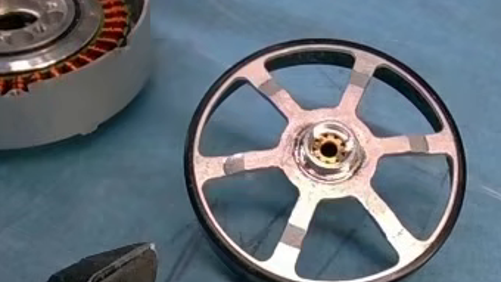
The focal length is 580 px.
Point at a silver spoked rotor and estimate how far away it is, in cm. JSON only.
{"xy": [329, 152], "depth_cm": 17.4}
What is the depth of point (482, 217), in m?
0.20
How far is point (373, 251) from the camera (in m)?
0.19
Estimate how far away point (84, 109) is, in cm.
18.9
